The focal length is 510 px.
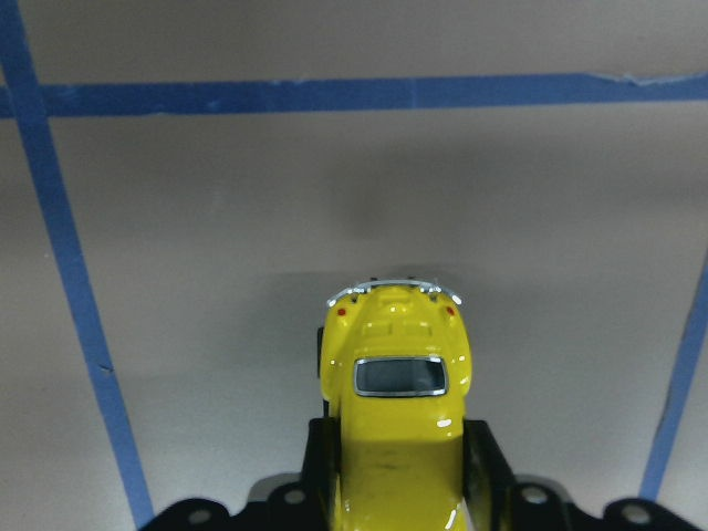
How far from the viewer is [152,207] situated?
0.18 meters

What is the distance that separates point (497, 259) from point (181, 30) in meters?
0.13

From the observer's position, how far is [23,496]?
229 mm

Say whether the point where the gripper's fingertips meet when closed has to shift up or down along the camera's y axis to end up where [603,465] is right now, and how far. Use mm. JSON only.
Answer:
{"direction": "down", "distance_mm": 35}

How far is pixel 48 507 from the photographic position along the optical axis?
0.23m

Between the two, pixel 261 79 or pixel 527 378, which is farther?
pixel 527 378

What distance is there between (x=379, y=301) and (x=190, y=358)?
0.303 ft

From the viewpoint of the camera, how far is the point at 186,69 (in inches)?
6.33

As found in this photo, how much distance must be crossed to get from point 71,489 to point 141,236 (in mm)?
130

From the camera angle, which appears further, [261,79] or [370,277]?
[370,277]

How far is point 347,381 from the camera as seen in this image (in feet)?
0.48

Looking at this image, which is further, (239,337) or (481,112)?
(239,337)

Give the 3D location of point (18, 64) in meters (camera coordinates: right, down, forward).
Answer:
(-0.105, -0.063, 0.158)

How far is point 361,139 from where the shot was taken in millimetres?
173

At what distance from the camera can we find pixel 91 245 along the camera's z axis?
0.599ft

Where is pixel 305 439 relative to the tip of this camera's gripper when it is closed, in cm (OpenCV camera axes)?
(-3.5, 1.8, 6.4)

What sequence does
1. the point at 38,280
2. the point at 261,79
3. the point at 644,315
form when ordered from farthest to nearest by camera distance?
1. the point at 644,315
2. the point at 38,280
3. the point at 261,79

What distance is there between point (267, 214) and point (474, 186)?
0.07 metres

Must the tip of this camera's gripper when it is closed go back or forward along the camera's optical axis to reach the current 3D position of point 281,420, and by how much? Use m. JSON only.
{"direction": "forward", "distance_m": 0.059}

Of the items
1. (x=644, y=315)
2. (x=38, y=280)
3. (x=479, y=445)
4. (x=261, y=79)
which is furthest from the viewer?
(x=644, y=315)

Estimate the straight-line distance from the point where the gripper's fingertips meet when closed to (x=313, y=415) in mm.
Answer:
66

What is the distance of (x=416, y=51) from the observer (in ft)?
0.53

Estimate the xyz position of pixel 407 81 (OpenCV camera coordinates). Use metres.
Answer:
(0.016, -0.060, 0.166)

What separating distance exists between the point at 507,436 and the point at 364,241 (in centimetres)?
11.5

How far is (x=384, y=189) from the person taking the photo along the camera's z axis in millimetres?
180

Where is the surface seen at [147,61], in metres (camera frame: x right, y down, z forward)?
(-0.065, -0.064, 0.159)

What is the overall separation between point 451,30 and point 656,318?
141 mm
